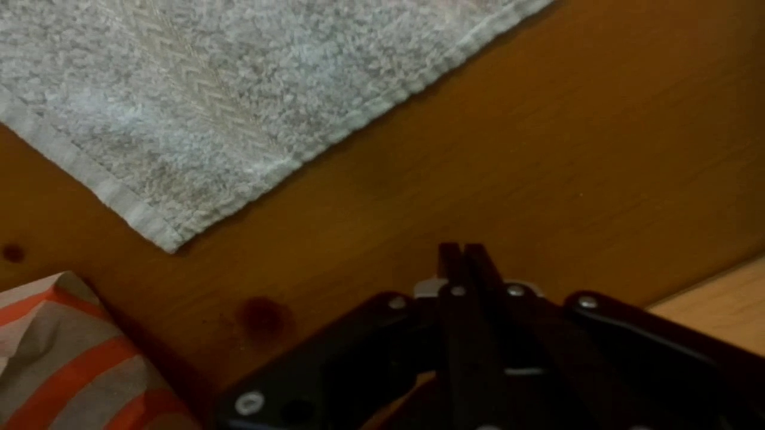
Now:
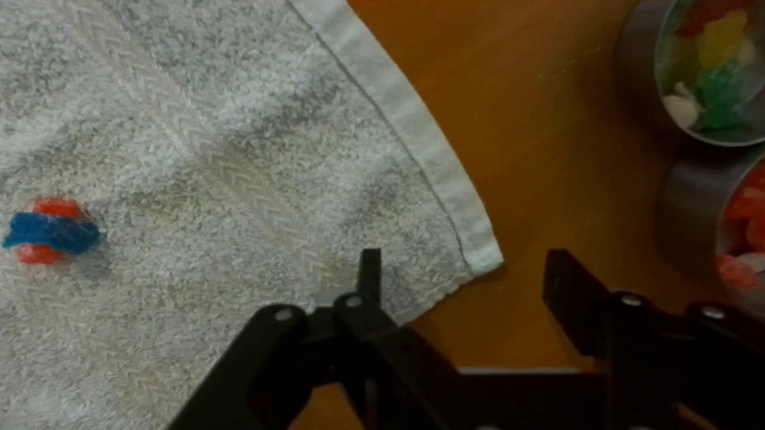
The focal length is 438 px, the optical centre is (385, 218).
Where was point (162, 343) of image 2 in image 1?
[229, 28]
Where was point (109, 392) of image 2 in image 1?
[164, 94]
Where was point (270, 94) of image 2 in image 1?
out of view
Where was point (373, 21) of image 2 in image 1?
out of view
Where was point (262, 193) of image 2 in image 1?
out of view
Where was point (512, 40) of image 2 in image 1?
out of view
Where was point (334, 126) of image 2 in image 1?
out of view
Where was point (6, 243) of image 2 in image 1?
out of view
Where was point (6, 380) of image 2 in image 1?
[40, 69]
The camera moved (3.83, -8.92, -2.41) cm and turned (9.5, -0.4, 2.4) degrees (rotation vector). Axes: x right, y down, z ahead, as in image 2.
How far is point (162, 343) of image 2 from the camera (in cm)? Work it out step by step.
Match in image 1: (229, 28)
Lens distortion: small
Without the rotation = (229, 28) rotated by (-9.5, 0.4, -2.4) degrees = (235, 116)
Disparity in y = 116 - 343 = -227 px
Pixels from centre = 116 - 218 = -102 px
Depth = (focal length · move down - pixels from centre · move ahead) / disparity = (438 · (-8.92) - (-102) · (-2.41)) / (-227) = (-3906.96 - 245.82) / (-227) = -4152.78 / (-227) = 18.3 cm
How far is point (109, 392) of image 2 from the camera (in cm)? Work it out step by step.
Match in image 1: (164, 94)
Lens distortion: small
Without the rotation = (164, 94) rotated by (-9.5, 0.4, -2.4) degrees = (171, 179)
Disparity in y = 179 - 392 = -213 px
Pixels from centre = 179 - 218 = -39 px
Depth = (focal length · move down - pixels from centre · move ahead) / disparity = (438 · (-8.92) - (-39) · (-2.41)) / (-213) = (-3906.96 - 93.99) / (-213) = -4000.95 / (-213) = 18.8 cm
